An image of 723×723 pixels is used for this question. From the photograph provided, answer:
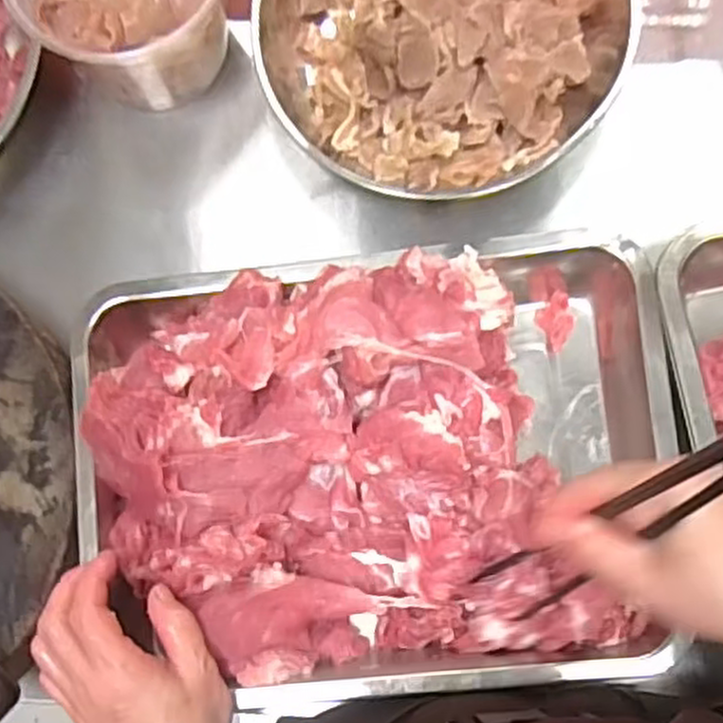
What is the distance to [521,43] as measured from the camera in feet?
1.756

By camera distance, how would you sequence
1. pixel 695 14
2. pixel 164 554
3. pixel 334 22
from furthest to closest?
pixel 695 14 → pixel 334 22 → pixel 164 554

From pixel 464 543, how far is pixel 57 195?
37.6 cm

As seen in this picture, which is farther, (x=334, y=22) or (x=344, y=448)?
(x=334, y=22)

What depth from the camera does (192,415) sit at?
0.446m

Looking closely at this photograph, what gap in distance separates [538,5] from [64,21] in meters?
0.294

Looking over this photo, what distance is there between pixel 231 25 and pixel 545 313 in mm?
298

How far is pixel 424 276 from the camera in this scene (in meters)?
0.467

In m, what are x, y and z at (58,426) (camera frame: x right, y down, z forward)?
(-0.187, 0.046, 0.474)

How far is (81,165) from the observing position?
1.891ft

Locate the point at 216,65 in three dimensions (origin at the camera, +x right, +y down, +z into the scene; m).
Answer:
(-0.102, -0.194, 0.595)

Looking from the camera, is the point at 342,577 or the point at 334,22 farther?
the point at 334,22

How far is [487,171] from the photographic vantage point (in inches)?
21.04

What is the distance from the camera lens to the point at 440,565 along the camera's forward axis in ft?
1.415

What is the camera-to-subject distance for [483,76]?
53.2 cm

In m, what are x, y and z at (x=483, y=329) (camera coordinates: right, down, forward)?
(0.070, -0.011, 0.451)

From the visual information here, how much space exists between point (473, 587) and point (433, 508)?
0.053 m

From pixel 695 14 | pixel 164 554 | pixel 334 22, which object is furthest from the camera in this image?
pixel 695 14

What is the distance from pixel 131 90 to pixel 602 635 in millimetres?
474

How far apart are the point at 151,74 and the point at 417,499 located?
34.8 cm

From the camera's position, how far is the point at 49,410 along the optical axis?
18.76 inches

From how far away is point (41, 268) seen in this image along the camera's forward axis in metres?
0.574
